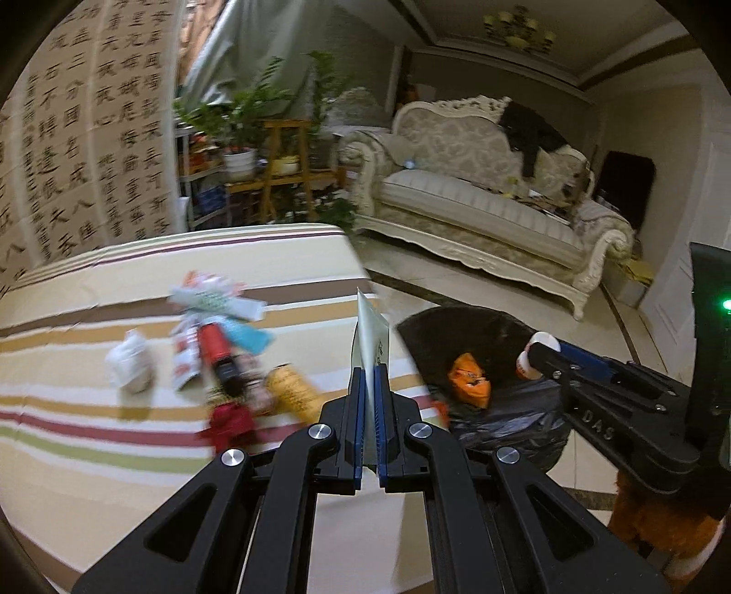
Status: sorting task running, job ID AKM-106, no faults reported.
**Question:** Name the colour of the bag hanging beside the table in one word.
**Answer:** Black

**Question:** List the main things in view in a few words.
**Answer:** Table, small items, bag, sofa, plants, grippers

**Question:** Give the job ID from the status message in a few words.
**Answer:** AKM-106

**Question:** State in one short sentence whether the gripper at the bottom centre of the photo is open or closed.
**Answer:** The gripper is closed.

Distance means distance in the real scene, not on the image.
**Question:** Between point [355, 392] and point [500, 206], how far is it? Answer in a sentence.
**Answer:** Point [500, 206] and point [355, 392] are 1.552 metres apart.

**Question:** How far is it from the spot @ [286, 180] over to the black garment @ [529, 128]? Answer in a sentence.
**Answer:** The estimated distance from the black garment @ [529, 128] to the spot @ [286, 180] is 1.741 metres.

